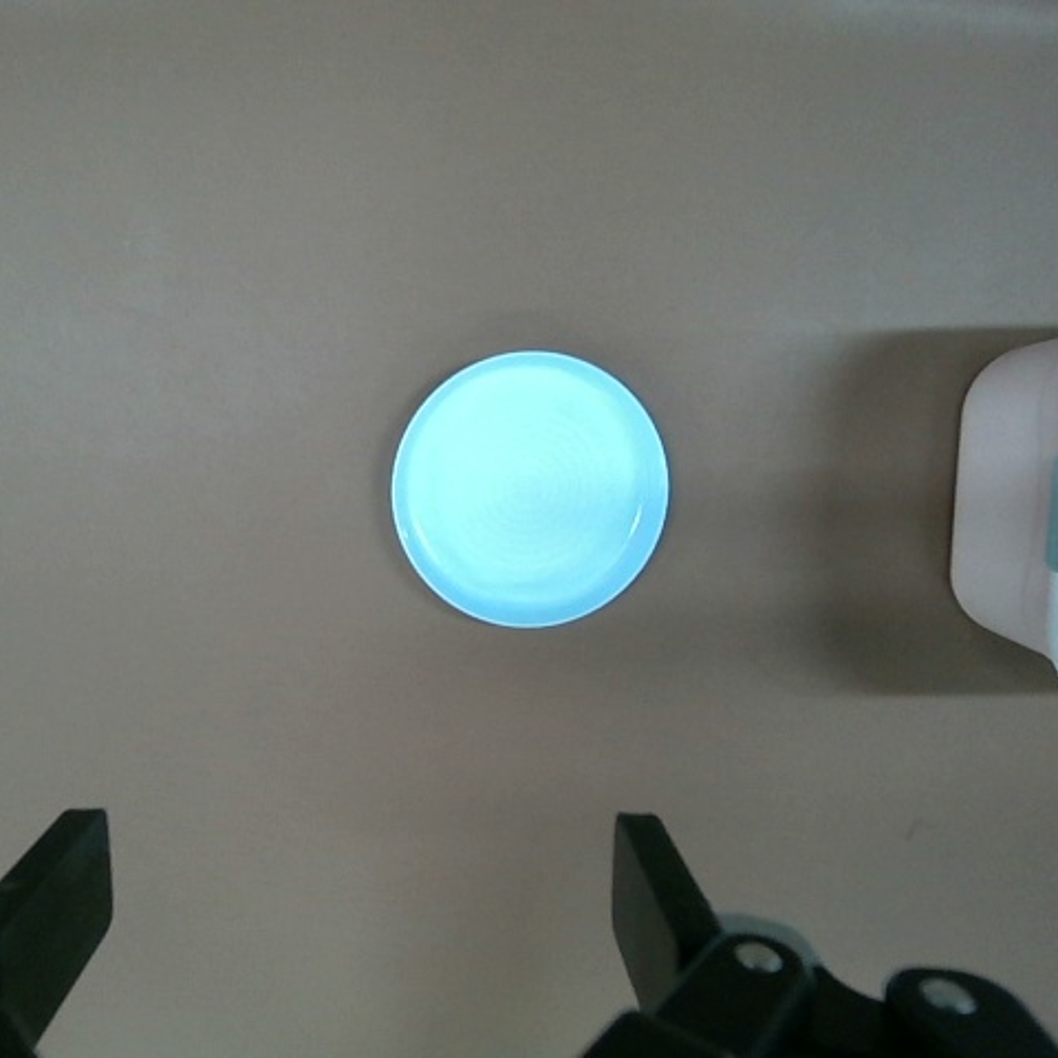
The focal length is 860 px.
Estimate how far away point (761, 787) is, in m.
0.62
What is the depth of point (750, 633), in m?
0.61
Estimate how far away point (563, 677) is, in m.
0.61
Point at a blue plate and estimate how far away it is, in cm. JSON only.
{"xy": [532, 461], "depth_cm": 58.3}
